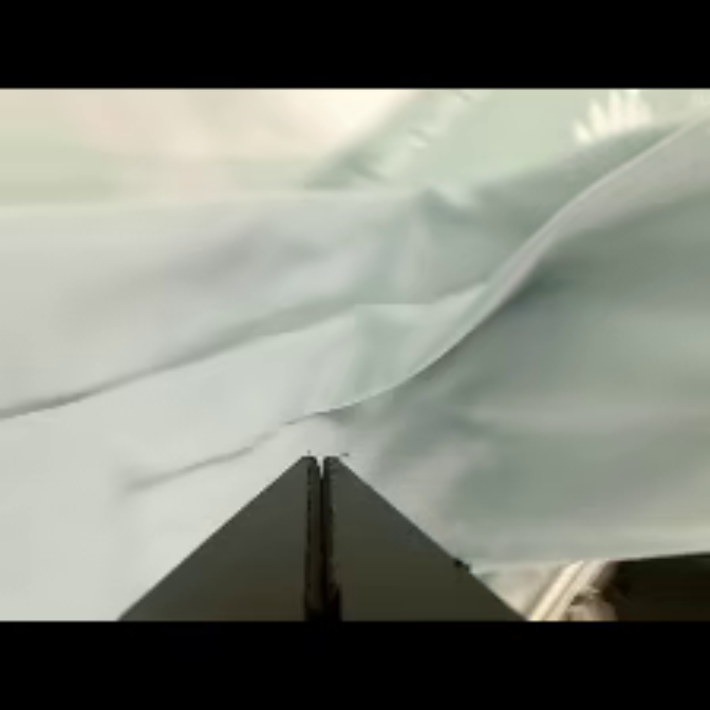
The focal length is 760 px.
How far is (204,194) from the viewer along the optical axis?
27.7cm

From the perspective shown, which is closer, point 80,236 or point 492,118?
point 80,236

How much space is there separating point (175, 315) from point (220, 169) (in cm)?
5.6

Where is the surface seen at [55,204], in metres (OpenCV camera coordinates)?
(-0.088, -0.052, 0.242)

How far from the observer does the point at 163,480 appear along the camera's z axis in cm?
30.0

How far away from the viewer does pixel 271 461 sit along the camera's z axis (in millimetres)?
333

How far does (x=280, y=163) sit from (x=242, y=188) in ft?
0.066

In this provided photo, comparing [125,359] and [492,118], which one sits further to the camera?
[492,118]

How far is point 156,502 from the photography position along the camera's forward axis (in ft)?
0.988

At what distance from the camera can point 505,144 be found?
0.382m

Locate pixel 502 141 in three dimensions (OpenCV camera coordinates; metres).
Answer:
(0.086, -0.113, 0.380)

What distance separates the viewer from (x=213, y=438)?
311 mm

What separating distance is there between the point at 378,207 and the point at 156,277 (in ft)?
0.365

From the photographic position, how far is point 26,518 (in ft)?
0.878

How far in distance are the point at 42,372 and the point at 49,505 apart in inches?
1.98

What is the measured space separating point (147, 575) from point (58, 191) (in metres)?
0.154

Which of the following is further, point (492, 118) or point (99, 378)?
point (492, 118)

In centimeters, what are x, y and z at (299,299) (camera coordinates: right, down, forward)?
(-1.3, -2.9, 32.5)

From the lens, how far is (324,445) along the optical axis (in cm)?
35.0

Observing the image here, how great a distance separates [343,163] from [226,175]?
0.060m

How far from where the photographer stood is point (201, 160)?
272mm
